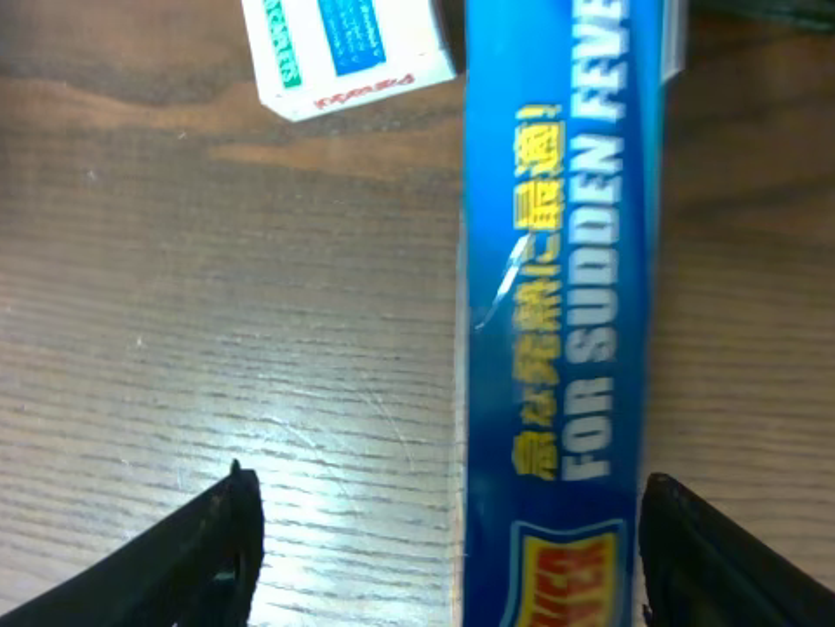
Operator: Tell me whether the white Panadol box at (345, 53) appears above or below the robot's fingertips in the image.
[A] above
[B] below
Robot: A
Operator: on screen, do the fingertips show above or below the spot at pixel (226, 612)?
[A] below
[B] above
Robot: B
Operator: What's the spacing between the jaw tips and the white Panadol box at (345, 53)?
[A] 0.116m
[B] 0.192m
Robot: A
